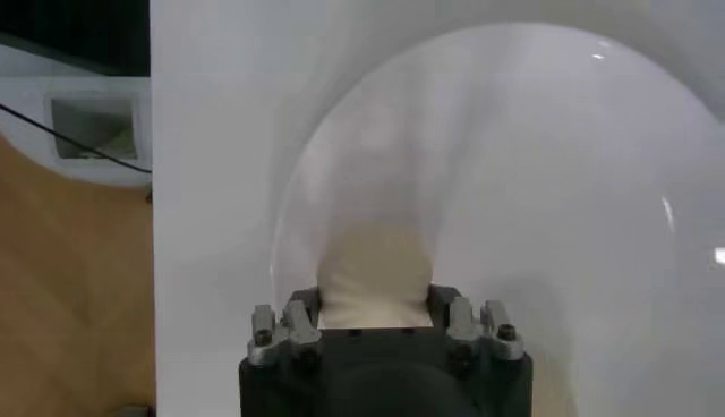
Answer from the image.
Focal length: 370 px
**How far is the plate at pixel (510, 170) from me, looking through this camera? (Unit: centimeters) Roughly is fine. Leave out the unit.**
26

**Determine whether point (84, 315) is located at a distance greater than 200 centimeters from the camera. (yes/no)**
No

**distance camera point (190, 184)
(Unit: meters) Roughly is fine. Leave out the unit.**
0.26

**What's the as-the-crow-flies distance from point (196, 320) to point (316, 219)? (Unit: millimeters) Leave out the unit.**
114

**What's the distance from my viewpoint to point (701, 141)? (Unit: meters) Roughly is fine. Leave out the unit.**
0.24

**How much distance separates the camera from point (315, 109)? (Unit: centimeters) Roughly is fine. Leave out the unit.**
26

